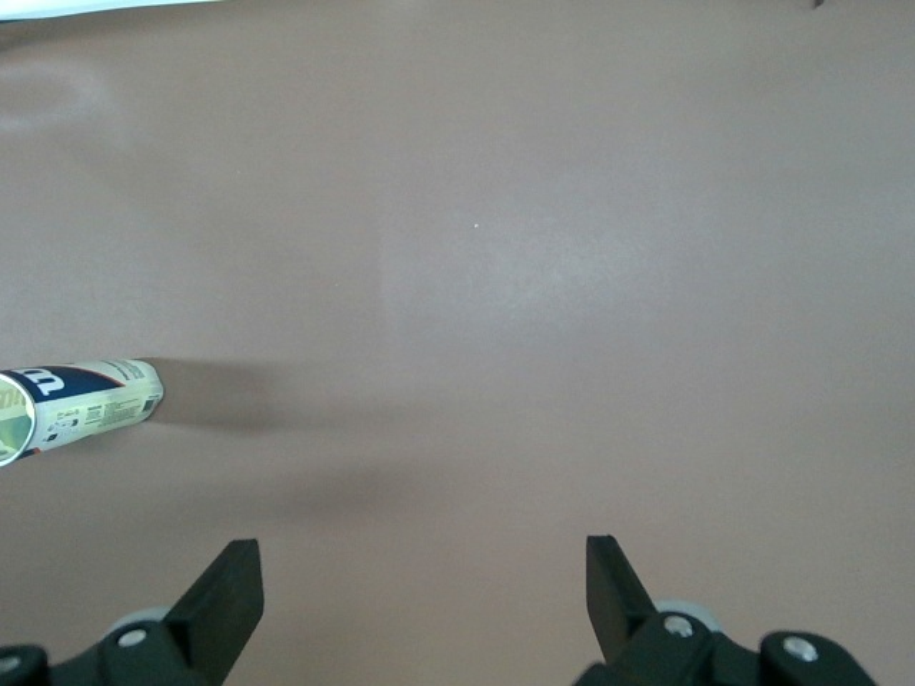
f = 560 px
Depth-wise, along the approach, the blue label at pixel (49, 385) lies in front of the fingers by 11.7 inches.
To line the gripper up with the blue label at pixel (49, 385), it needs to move 13.0 inches to the left.
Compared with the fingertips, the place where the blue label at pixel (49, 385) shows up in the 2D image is higher.
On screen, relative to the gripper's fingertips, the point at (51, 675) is lower.
